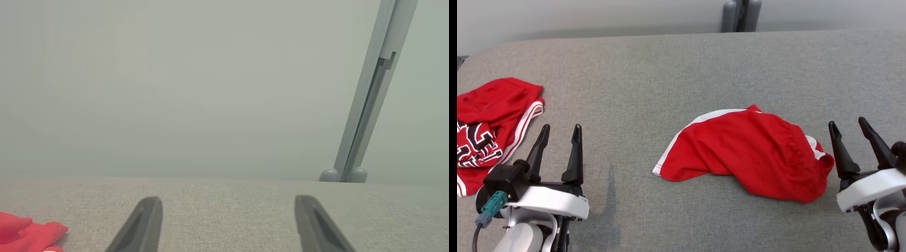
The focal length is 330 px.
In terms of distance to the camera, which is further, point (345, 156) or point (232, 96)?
point (345, 156)

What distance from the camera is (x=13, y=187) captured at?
396mm

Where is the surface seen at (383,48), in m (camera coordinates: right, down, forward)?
(0.312, -0.150, 0.677)

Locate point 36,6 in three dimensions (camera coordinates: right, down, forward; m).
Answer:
(-0.304, -0.192, 0.580)

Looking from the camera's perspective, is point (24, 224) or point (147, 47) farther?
point (147, 47)

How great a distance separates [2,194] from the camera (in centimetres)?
38.0

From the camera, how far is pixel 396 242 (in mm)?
324

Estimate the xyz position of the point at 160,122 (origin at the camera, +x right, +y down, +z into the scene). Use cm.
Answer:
(-12.5, -0.5, 67.4)

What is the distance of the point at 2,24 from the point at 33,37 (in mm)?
48

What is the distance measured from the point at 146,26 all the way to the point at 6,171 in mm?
404

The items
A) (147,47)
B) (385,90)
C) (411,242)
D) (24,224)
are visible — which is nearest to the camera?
(24,224)

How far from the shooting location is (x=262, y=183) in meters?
0.439

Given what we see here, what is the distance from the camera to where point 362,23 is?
645mm

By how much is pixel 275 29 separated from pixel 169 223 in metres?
0.430

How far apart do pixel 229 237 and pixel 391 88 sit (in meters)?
0.552

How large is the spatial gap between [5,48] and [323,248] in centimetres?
67.0

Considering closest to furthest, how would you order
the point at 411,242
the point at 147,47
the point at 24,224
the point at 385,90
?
1. the point at 24,224
2. the point at 411,242
3. the point at 147,47
4. the point at 385,90

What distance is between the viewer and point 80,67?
62.2 centimetres

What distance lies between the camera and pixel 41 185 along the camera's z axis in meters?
0.405

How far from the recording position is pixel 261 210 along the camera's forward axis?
14.53 inches

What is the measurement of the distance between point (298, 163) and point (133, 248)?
2.283 feet

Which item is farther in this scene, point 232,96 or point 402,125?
point 402,125

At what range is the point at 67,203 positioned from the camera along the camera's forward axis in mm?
364
